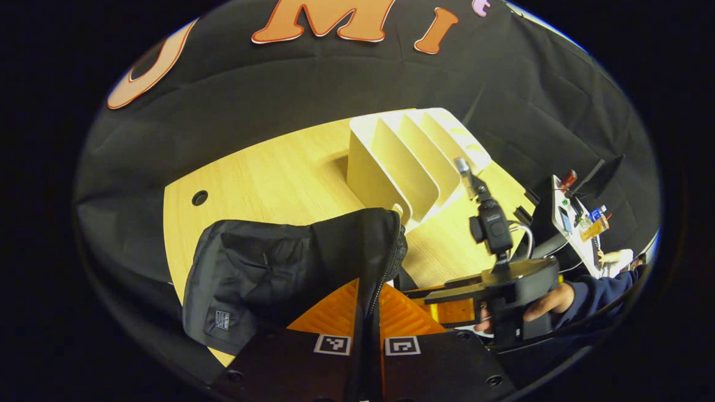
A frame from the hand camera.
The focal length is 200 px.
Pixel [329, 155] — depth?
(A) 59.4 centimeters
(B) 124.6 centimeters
(A) 59.4 centimeters
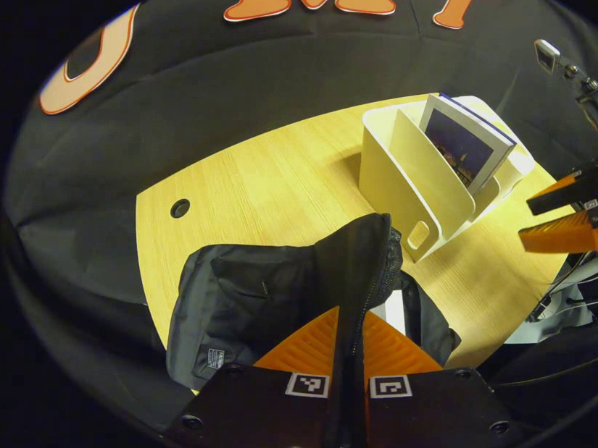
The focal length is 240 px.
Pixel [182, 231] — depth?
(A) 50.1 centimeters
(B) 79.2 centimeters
(A) 50.1 centimeters
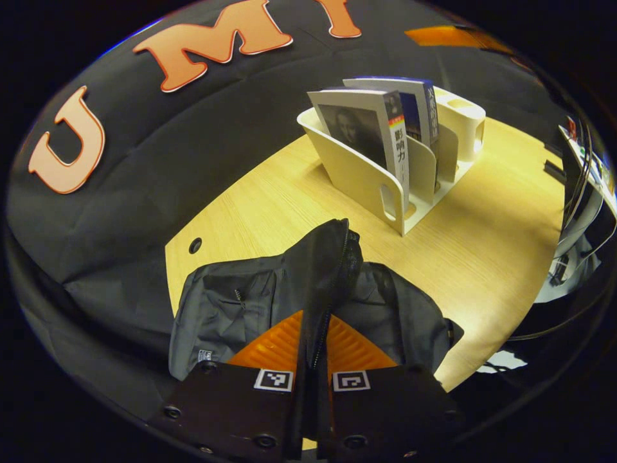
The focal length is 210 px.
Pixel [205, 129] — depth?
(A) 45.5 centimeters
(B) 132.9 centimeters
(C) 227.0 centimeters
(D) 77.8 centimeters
(A) 45.5 centimeters
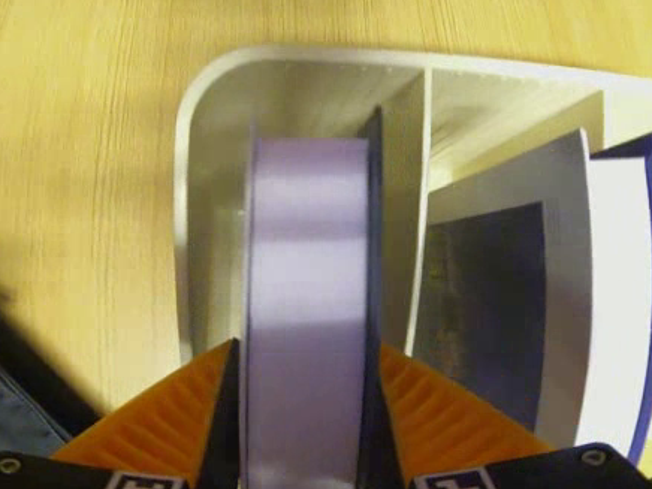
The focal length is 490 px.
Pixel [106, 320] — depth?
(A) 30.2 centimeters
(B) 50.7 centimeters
(A) 30.2 centimeters
